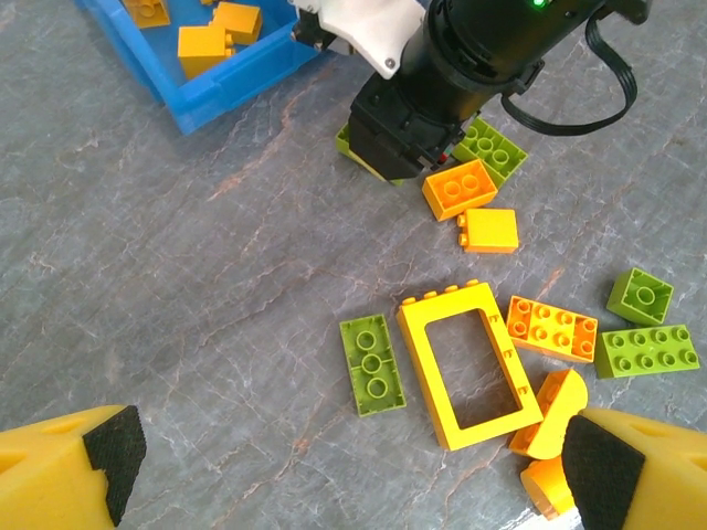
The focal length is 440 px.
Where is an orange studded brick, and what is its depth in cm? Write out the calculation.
Pixel: (550, 328)
Endpoints: (545, 353), (557, 308)
Size in pixels = √((557 - 545)² + (353 - 308)²) = 47 px
Real size ≈ 3.4 cm
Depth = focal length × real size / size in pixels = 440 × 3.4 / 47 = 31.8 cm
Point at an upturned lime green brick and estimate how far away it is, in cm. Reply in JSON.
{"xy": [372, 362], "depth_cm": 29.8}
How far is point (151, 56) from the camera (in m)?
0.291
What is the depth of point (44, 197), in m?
0.348
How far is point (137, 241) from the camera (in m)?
0.339
